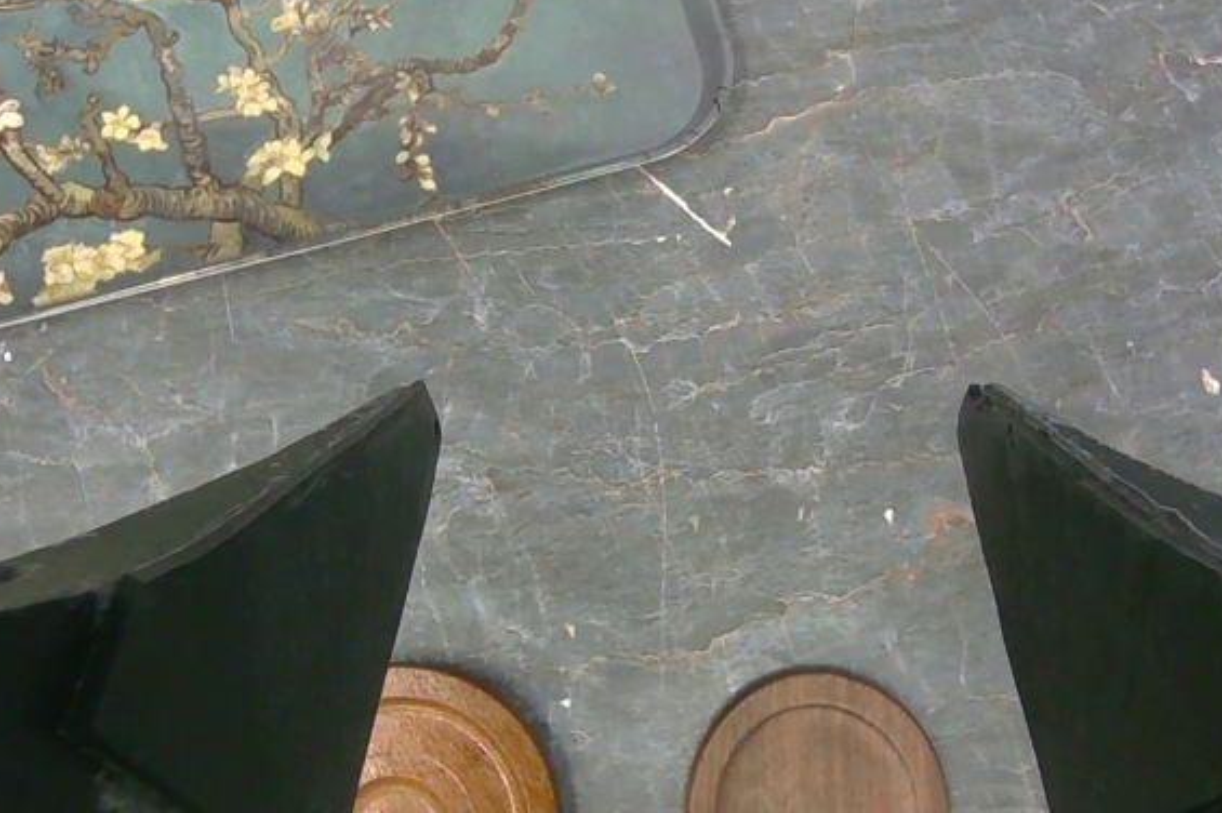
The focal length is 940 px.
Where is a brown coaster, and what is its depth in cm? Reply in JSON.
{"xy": [814, 747], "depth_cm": 31.9}
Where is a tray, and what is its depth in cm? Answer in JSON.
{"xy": [152, 83], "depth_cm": 37.4}
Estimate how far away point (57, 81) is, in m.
0.372
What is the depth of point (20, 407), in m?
0.341
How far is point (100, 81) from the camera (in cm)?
37.3
